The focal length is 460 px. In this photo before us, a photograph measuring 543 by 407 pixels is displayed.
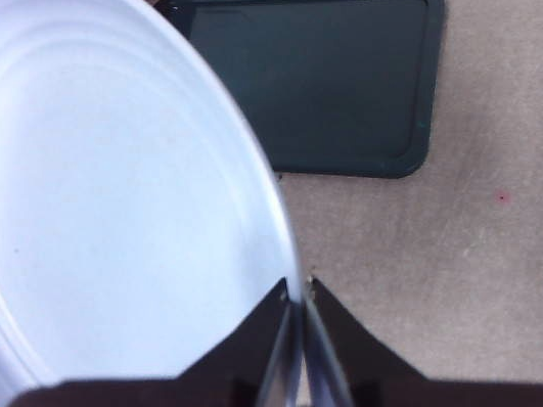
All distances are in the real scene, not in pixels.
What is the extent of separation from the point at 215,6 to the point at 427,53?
0.203 metres

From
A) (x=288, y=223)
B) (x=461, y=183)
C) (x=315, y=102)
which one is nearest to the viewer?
(x=288, y=223)

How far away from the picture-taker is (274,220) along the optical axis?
12.0cm

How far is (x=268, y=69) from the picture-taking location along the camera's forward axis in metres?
0.389

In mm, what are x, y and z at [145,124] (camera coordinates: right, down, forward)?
(-41, -26, 153)

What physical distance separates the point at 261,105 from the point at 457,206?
0.569 ft

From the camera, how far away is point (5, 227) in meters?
0.196

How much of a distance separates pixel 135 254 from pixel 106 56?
2.71 inches

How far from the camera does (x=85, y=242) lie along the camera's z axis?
0.182m

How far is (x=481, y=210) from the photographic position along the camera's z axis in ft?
1.001

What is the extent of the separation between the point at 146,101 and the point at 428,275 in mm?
226

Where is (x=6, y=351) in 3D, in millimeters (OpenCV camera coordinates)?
(-113, 64, 206)

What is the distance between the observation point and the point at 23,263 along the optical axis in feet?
0.649

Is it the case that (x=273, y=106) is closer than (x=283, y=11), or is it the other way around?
(x=273, y=106)

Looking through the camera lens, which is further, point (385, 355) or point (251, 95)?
point (251, 95)

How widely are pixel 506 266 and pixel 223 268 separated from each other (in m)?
0.216

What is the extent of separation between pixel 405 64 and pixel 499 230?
0.467 ft

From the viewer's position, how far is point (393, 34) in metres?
0.360

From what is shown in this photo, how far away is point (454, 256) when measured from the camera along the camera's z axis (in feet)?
0.991

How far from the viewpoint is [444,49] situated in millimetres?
346

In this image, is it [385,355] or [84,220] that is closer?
[385,355]

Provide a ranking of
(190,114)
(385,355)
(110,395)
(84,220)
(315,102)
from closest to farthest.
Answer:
(110,395) < (385,355) < (190,114) < (84,220) < (315,102)

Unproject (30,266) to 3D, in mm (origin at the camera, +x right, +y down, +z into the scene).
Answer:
(-99, 26, 197)
